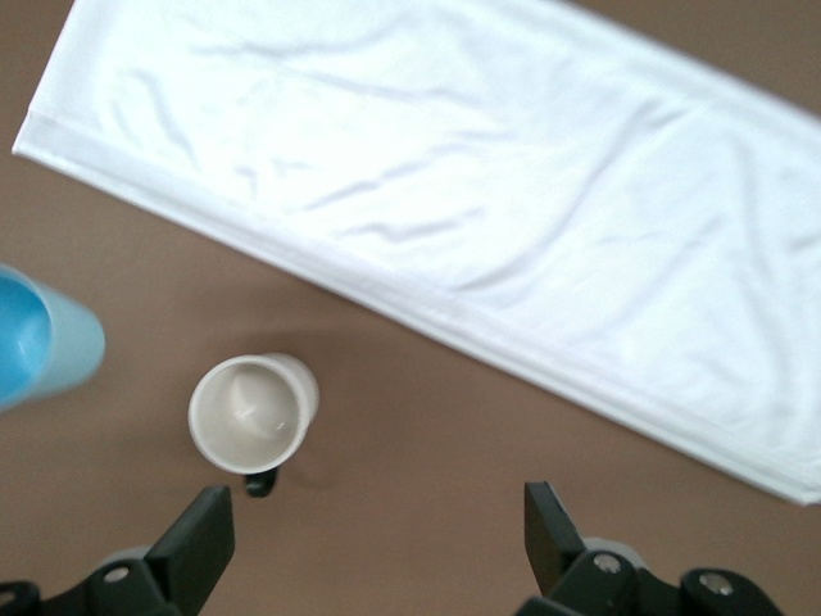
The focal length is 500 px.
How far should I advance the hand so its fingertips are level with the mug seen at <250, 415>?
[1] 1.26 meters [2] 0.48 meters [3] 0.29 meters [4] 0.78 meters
[3]
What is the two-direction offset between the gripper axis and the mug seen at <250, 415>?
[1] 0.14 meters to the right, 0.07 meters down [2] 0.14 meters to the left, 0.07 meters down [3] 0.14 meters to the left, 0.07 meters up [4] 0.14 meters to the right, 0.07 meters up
[2]
